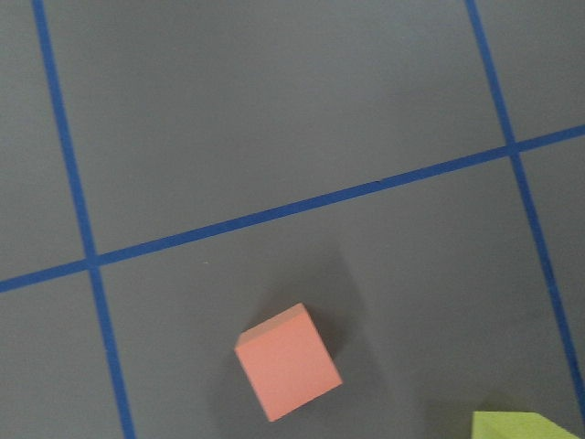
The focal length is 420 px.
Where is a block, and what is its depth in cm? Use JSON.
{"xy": [287, 363], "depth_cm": 29.6}
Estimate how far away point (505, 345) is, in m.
0.386
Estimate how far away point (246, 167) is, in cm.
38.0
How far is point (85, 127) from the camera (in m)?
0.367
